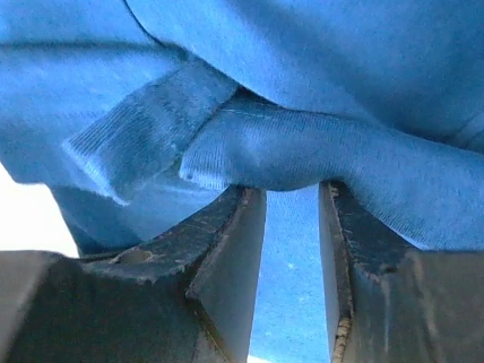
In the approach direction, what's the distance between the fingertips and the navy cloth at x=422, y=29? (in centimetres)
1.4 centimetres.
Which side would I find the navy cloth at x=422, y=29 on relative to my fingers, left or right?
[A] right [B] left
[A]
